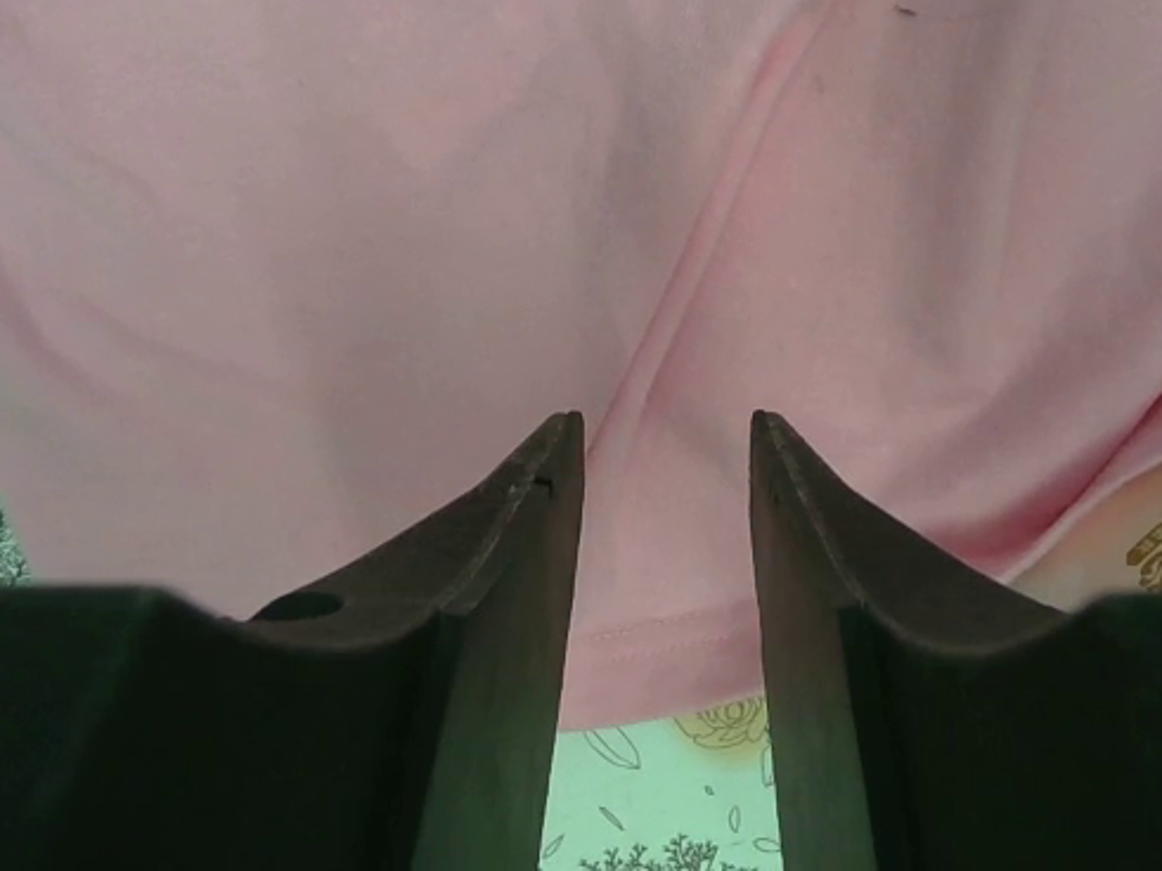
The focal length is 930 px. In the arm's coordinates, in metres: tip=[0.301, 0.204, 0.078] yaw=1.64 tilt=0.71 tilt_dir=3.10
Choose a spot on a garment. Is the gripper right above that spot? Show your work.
Garment: pixel (938, 100)
Spot straight below the gripper: (643, 351)
Error right in the picture ≈ 0.066 m
Error up in the picture ≈ 0.056 m
Picture right, in the arm's axes = (cos(yaw), sin(yaw)) = (cos(1.64), sin(1.64)) = (-0.069, 0.998)
Picture up, in the arm's axes = (-sin(yaw), cos(yaw)) = (-0.998, -0.069)
Move = error right * picture right + error up * picture up = 0.066 * (-0.069, 0.998) + 0.056 * (-0.998, -0.069) = (-0.060, 0.062) m
Goal = tip + move = (0.301, 0.204) + (-0.060, 0.062) = (0.241, 0.266) m
Distance to move = sqrt((-0.060)^2 + 0.062^2) = 0.086 m
Lined up (within 0.02 m)? 0.086 >= 0.02, so no
